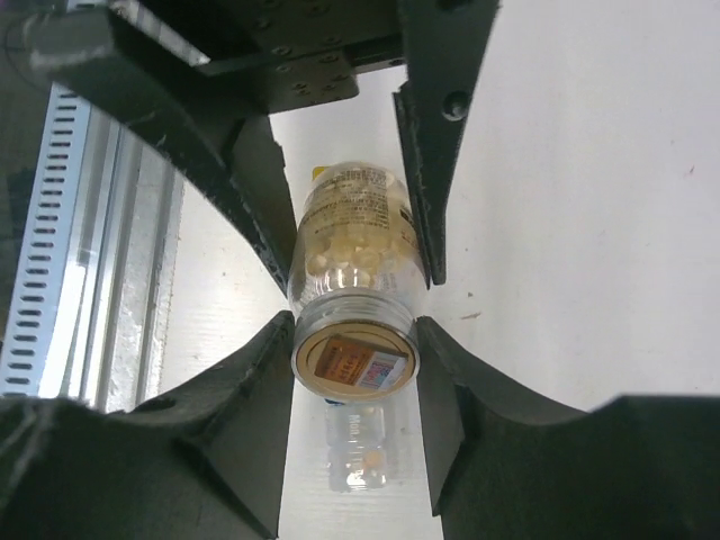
Input: Please tell me the depth of point x=406, y=417 as seen from the camera.
(A) 149 millimeters (B) 321 millimeters
Output: (B) 321 millimeters
Input: Taking depth into account, what's the distance between point x=406, y=417 and point x=428, y=87?
(A) 262 millimeters (B) 427 millimeters (C) 1132 millimeters (D) 695 millimeters
Output: (A) 262 millimeters
Input: Range to point x=597, y=129?
(A) 176 millimeters (B) 355 millimeters (C) 719 millimeters (D) 1455 millimeters
Output: (B) 355 millimeters
Input: What distance separates point x=618, y=345 from point x=6, y=196?
(A) 501 millimeters (B) 1056 millimeters
Output: (A) 501 millimeters
Input: 80 millimeters: is point x=428, y=87 farther than that from the camera?
(A) Yes (B) No
Output: (A) Yes
Input: Checking: how far is point x=597, y=129 from point x=561, y=302?
(A) 147 millimeters (B) 257 millimeters
Output: (A) 147 millimeters
